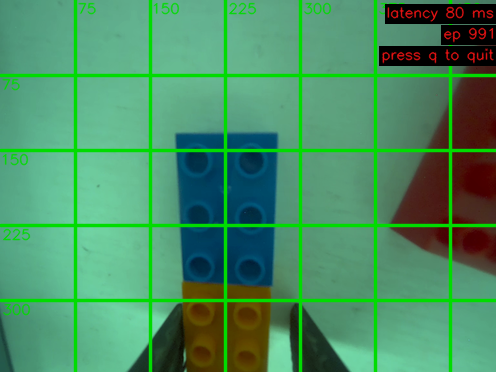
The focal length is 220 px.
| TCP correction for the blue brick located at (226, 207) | left 0.1 inches, up 2.1 inches |
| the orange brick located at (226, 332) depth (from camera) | 3.0 inches |
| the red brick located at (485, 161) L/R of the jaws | right |
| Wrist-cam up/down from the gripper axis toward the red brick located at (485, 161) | up |
